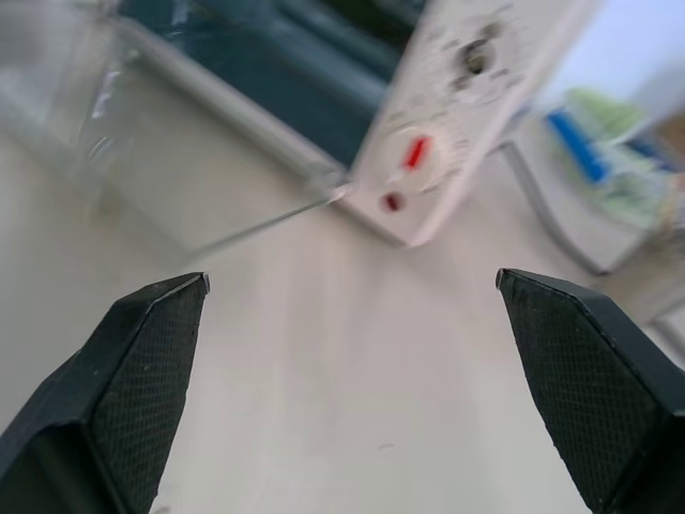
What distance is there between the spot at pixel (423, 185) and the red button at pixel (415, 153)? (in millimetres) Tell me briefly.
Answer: The distance is about 20 millimeters.
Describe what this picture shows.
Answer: Two dark gripper fingers reach over a pale surface towards a small white oven-like appliance with its clear door open, with some blurry blue, green and white items off to the right.
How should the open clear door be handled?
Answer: Gently, without pressing down on it.
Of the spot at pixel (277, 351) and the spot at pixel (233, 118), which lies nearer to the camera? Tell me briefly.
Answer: The nearer one is the spot at pixel (277, 351).
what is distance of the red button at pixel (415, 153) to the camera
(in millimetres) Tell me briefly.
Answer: Roughly 253 millimeters from the viewpoint.
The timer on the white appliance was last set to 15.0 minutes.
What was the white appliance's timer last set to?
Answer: 15.0 minutes
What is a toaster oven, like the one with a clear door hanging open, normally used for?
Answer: It is normally used for toasting, baking or reheating small amounts of food.
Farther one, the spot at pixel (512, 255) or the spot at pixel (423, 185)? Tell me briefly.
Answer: That would be the spot at pixel (512, 255).
